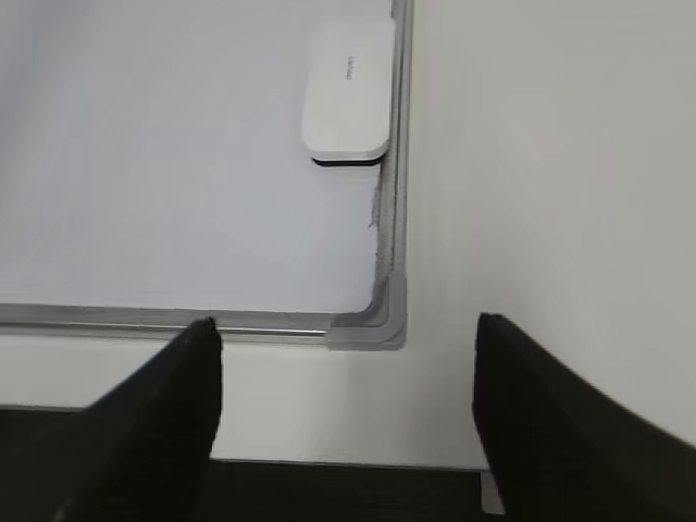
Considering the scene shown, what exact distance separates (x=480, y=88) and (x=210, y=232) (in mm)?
228

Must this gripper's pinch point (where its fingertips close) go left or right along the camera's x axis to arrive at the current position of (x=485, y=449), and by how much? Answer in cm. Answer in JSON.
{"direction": "right", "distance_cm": 2.9}

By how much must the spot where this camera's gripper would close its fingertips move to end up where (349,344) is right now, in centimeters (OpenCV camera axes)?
(0.1, 3.4, 18.7)

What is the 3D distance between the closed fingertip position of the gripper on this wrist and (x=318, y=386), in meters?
0.20

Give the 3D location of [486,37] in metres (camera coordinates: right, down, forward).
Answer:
(0.110, -0.165, 0.435)

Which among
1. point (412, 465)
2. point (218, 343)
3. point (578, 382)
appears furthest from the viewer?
point (412, 465)

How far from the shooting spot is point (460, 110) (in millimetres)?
400

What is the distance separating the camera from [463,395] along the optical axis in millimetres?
297

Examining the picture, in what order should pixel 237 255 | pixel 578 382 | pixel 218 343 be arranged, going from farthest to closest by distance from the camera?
1. pixel 237 255
2. pixel 218 343
3. pixel 578 382

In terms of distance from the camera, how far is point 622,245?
335 millimetres

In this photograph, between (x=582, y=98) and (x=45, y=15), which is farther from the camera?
(x=45, y=15)

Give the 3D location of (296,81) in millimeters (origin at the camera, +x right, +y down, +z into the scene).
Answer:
(-42, -126, 419)

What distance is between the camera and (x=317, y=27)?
1.467 feet

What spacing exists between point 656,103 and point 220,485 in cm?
38.4

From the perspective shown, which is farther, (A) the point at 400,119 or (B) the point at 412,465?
(A) the point at 400,119

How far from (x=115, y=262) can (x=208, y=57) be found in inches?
7.56

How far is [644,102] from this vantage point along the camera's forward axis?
390 millimetres

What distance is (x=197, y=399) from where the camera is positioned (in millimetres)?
103

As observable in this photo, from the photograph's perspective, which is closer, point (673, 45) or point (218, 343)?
point (218, 343)

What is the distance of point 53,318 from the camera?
33.1cm

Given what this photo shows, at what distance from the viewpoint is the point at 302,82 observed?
0.42 meters

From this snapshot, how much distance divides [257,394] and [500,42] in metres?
0.33

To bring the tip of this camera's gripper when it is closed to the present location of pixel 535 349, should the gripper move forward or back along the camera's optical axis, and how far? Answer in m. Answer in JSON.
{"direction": "back", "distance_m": 0.021}

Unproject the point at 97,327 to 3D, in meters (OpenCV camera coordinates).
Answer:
(-0.154, 0.053, 0.327)

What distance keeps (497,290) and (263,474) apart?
17.1 centimetres

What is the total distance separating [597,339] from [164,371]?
276 mm

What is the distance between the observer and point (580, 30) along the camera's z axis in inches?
16.93
